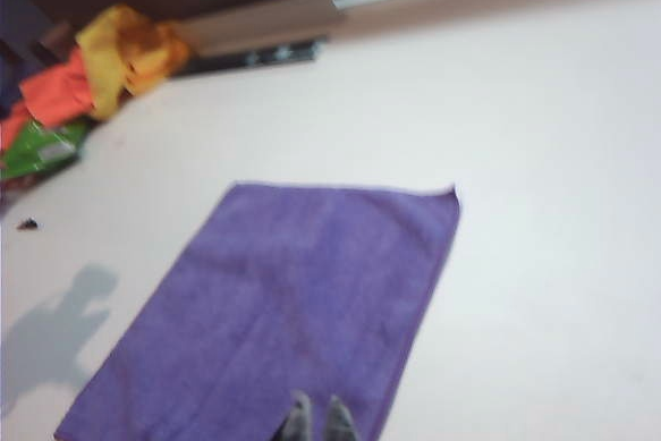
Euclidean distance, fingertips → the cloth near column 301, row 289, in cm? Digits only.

34.1

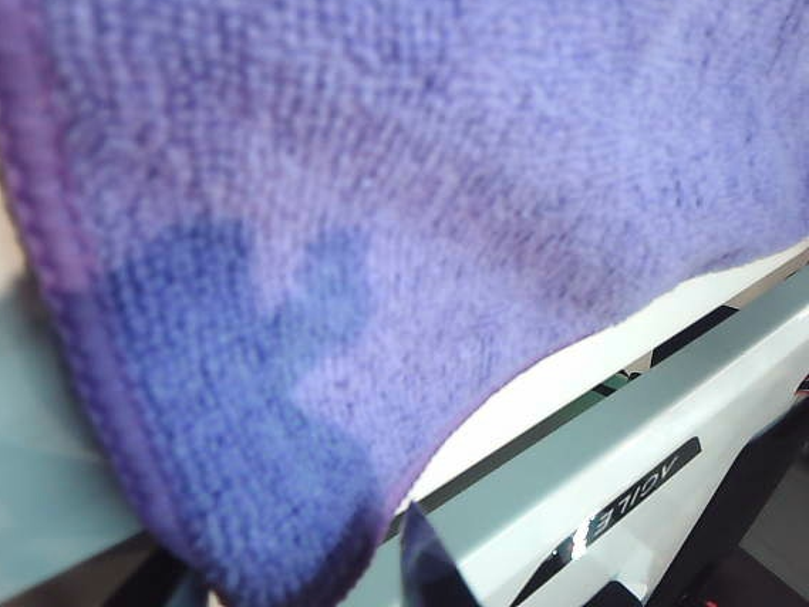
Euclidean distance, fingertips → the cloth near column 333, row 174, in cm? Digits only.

5.2

